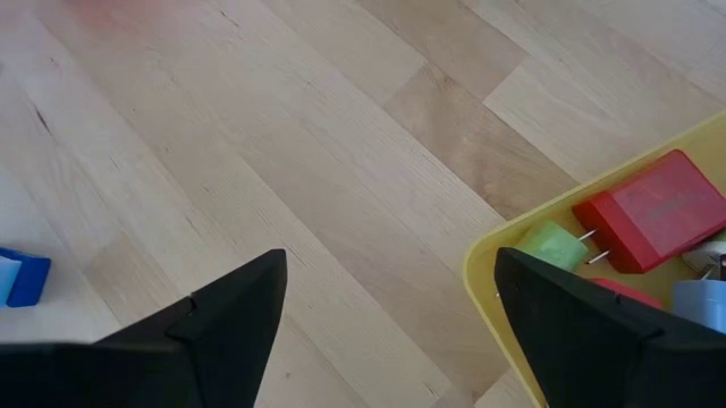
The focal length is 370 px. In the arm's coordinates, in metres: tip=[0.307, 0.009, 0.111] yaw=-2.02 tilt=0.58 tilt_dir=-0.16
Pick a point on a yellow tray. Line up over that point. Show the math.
Yellow tray: pixel (701, 142)
Going straight down, the gripper lands at: (416, 272)
Error right in the image ≈ 0.171 m
Error up in the image ≈ 0.077 m
Image right, in the arm's axes = (cos(yaw), sin(yaw)) = (cos(-2.02), sin(-2.02)) = (-0.434, -0.901)
Image up, in the arm's axes = (-sin(yaw), cos(yaw)) = (0.901, -0.434)
Move = error right · image right + error up · image up = 0.171 · (-0.434, -0.901) + 0.077 · (0.901, -0.434) = (-0.005, -0.187) m
Goal = tip + move = (0.307, 0.009) + (-0.005, -0.187) = (0.302, -0.178) m
Length of the move = √((-0.005)² + (-0.187)²) = 0.187 m
Lined up to begin with (within 0.02 m)? 0.187 ≥ 0.02, so no
